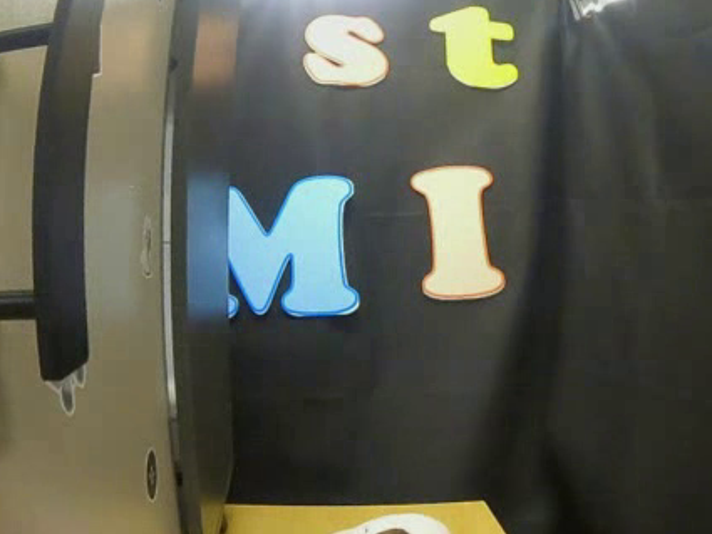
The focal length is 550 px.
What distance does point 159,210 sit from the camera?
16.57 inches

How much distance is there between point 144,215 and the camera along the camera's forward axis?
0.367 meters

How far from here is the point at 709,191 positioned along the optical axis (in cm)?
70.6

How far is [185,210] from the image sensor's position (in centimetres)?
42.0

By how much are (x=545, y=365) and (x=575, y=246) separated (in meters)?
0.261

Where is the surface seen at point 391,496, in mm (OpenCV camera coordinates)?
(73, 487, 917)

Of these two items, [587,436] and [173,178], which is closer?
[173,178]

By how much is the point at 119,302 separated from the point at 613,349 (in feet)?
2.631

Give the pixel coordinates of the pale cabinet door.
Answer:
(24, 246)

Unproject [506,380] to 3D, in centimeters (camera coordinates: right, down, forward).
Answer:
(28.3, 23.1, 94.1)

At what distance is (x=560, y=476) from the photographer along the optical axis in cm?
87.6

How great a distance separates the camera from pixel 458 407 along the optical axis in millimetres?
934

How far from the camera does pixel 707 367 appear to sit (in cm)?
65.9

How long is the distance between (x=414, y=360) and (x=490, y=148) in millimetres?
491

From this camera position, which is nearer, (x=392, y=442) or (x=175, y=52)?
(x=175, y=52)

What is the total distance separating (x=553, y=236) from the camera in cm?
98.0

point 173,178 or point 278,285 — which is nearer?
point 173,178

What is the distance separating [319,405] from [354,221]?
1.265 feet
